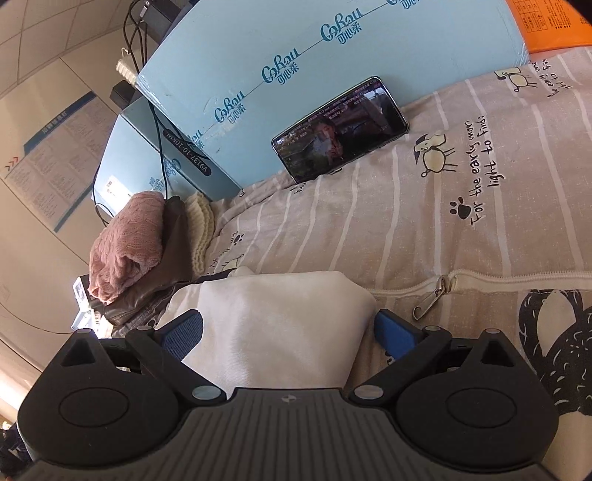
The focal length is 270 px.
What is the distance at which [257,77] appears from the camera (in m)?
0.286

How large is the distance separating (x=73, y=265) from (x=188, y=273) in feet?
6.260

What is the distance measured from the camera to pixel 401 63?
0.786ft

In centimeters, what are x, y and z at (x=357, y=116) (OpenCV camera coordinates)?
(8.1, -14.8, 28.2)

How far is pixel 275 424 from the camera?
0.049 m

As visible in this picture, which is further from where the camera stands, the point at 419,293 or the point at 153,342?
the point at 419,293

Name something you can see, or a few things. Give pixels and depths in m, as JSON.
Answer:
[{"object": "phone", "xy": [340, 130], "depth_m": 0.297}]

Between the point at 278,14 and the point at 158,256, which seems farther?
the point at 158,256

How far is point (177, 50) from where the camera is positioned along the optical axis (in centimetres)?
26.5

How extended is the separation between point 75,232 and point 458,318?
7.504 ft

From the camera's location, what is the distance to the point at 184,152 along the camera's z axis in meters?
0.443

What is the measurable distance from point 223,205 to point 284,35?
0.287 metres

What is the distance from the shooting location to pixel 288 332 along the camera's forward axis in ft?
0.431

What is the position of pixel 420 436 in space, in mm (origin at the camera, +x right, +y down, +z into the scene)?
(27, 38, 41)

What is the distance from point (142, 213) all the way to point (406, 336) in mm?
415

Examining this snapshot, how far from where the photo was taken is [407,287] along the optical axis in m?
0.154

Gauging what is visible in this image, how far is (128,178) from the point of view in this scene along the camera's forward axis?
1.693 feet

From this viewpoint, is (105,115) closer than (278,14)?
No
